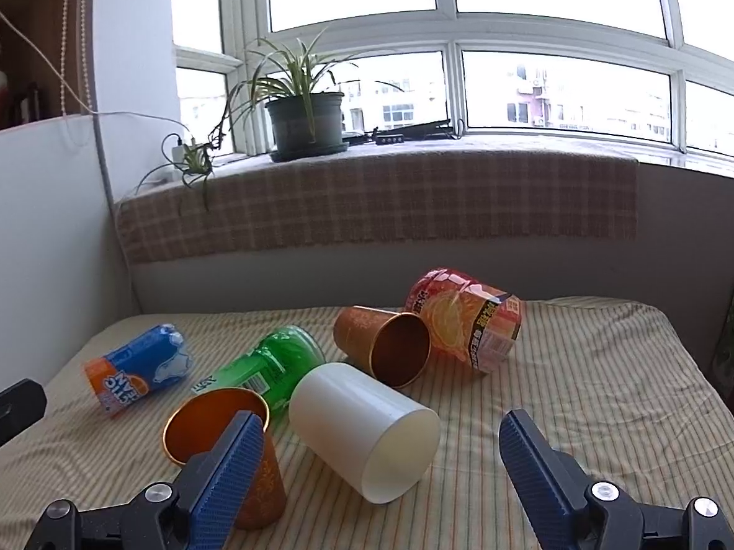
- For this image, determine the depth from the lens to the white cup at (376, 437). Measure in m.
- 0.210 m.
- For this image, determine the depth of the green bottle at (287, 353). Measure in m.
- 0.322 m.
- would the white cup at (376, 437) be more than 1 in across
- Yes.
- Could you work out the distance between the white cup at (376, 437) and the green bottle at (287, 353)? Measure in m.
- 0.142 m.
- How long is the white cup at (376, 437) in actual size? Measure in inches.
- 4.3 in.
